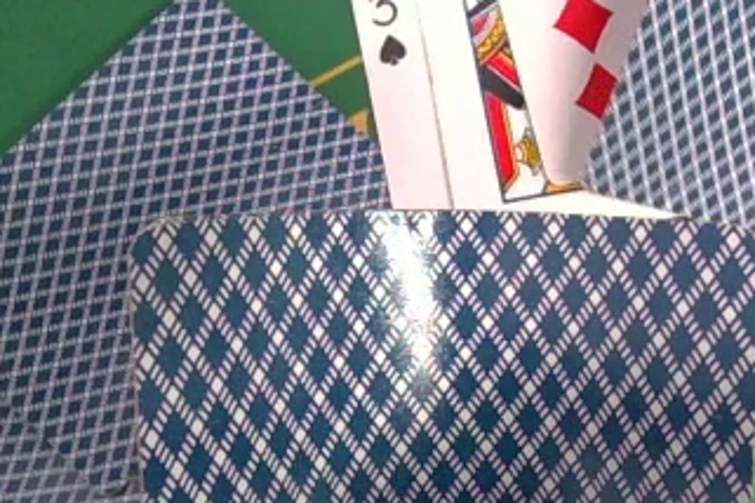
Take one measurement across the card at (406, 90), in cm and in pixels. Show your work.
Physical size ≈ 1.3 cm
Edge pixels: (371, 97), (431, 86)
Apparent size = √((431 - 371)² + (97 - 86)²) = 61 px
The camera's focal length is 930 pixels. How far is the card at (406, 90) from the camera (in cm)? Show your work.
Distance from the camera = focal length · physical size / apparent size = 930 · 1.3 / 61 = 19.8 cm
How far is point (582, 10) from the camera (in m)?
0.189
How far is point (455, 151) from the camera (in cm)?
18.6
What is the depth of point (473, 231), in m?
0.075
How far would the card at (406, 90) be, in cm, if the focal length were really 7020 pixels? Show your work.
Distance from the camera = focal length · physical size / apparent size = 7020 · 1.3 / 61 = 149.6 cm
